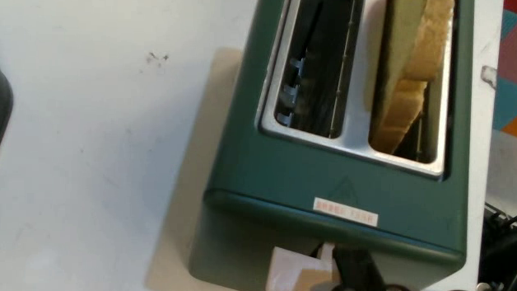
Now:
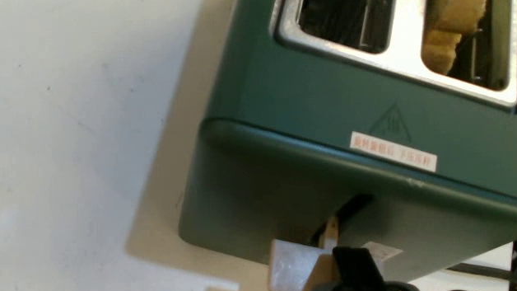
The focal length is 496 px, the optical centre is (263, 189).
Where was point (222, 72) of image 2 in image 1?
[220, 154]
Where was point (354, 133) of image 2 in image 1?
[316, 199]
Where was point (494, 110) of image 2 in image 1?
[424, 178]
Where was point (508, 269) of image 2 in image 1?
out of view
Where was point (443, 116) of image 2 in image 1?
[384, 184]
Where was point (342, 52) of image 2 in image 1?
[308, 138]
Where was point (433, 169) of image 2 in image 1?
[375, 224]
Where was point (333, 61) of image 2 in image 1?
[301, 145]
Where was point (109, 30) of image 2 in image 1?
[131, 100]
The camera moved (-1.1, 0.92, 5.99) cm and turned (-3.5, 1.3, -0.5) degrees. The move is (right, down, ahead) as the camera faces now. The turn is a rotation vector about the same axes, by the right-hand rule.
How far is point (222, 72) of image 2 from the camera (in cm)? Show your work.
Same point in image 1: (220, 154)
Lens distortion: small
Without the rotation = (220, 154) rotated by (3.5, -1.3, 0.5) degrees = (209, 123)
Parallax in y = 123 - 72 = 51 px
Pixels from centre = 123 - 189 = -66 px
Depth = (focal length * move down - pixels from centre * move ahead) / parallax = (496 * 0.92 - (-66) * 5.99) / 51 = (456.32 - (-395.34)) / 51 = 851.66 / 51 = 16.7 cm
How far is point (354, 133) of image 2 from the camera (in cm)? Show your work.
Same point in image 1: (316, 199)
Lens distortion: small
Without the rotation = (316, 199) rotated by (3.5, -1.3, 0.5) degrees = (305, 169)
Parallax in x = 305 - 354 = -49 px
Pixels from centre = 305 - 263 = 42 px
Depth = (focal length * move right - pixels from centre * move ahead) / parallax = (496 * (-1.1) - 42 * 5.99) / (-49) = (-545.6 - 251.58) / (-49) = -797.18 / (-49) = 16.3 cm
